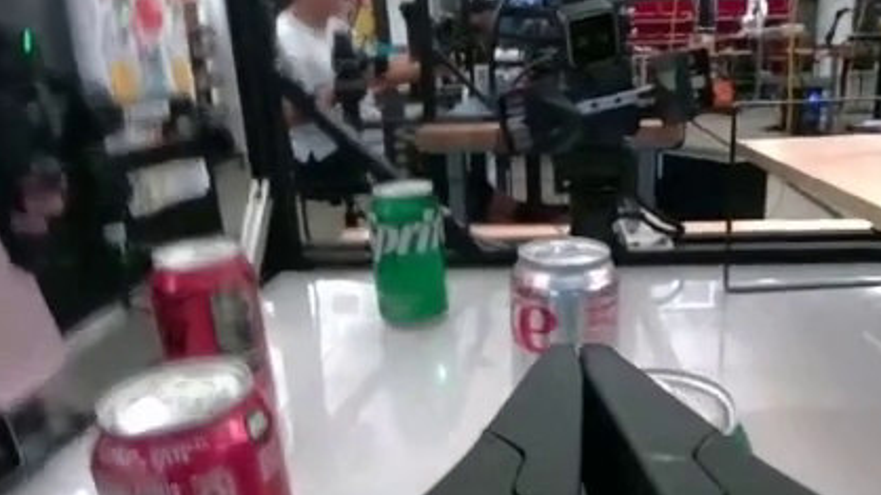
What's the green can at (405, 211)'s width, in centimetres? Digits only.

6.2

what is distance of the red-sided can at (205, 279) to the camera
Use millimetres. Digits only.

425

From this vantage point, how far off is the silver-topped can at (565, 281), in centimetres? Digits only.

38.7

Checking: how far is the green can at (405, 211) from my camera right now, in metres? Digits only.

0.596

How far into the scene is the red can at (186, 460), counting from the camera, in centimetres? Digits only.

23.6

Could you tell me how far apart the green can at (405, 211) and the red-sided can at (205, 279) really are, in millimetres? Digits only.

205

